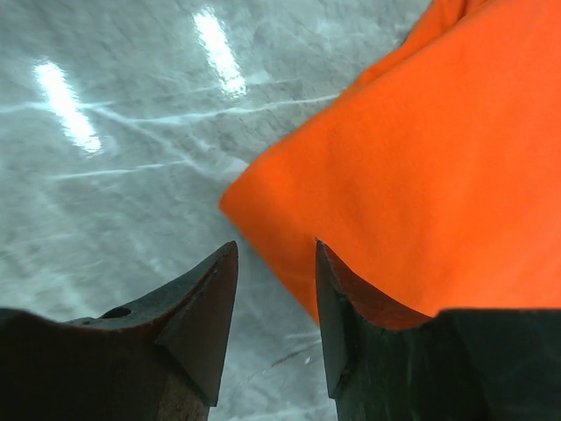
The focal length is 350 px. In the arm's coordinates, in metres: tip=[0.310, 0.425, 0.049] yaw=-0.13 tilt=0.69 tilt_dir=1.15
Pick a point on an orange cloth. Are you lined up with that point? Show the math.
Orange cloth: pixel (425, 175)
Going straight down, the gripper lands at: (270, 243)
Gap right in the picture: about 0.072 m
Gap up in the picture: about 0.031 m
Picture right, in the arm's axes = (cos(yaw), sin(yaw)) = (cos(-0.13), sin(-0.13)) = (0.992, -0.130)
Picture up, in the arm's axes = (-sin(yaw), cos(yaw)) = (0.130, 0.992)
Move = gap right * picture right + gap up * picture up = 0.072 * (0.992, -0.130) + 0.031 * (0.130, 0.992) = (0.075, 0.021) m
Target = tip + move = (0.310, 0.425) + (0.075, 0.021) = (0.385, 0.446) m
Length of the move = sqrt(0.075^2 + 0.021^2) = 0.078 m
Lined up (within 0.02 m)? 0.078 >= 0.02, so no
